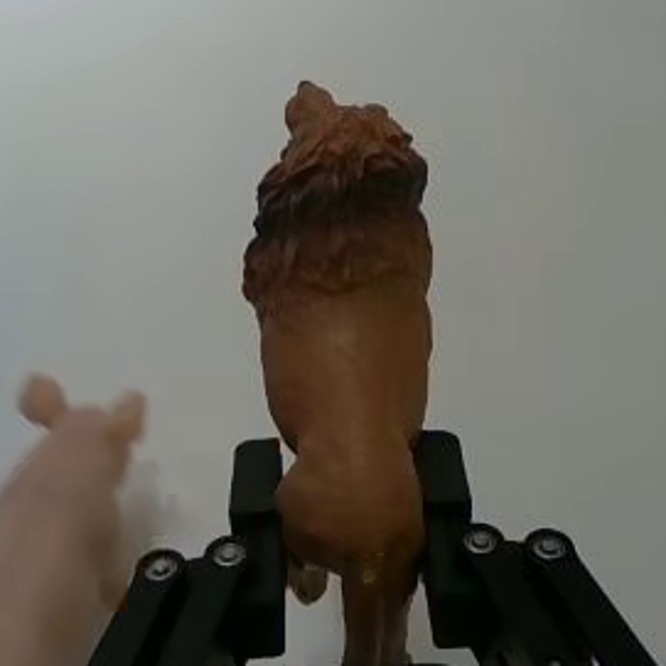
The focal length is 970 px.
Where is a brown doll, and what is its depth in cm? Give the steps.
Position in the image: (337, 266)
Edges: (337, 104), (337, 573)
Span in pixels = 573 - 104 = 469 px
Physical span ≈ 7.7 cm
Depth = focal length * physical span / span in pixels = 970 * 7.7 / 469 = 15.9 cm
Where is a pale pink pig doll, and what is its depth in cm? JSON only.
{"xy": [38, 586], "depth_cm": 18.3}
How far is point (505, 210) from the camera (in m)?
0.348
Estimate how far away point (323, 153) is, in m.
0.163
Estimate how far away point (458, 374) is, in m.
0.293
